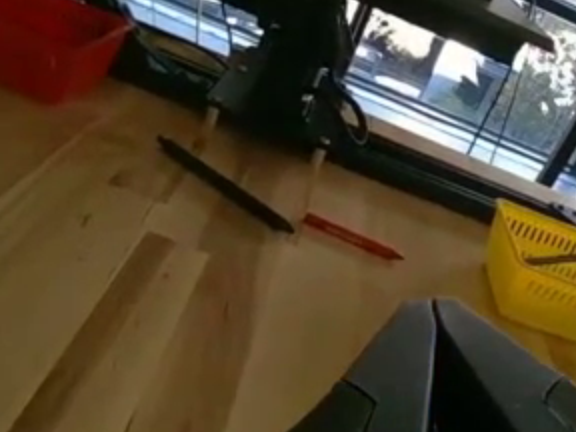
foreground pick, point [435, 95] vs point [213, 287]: Point [213, 287]
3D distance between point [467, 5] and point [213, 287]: 74.6 cm
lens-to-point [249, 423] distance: 33.2 cm
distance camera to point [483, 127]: 348.2 cm
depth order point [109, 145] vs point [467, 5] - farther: Point [467, 5]
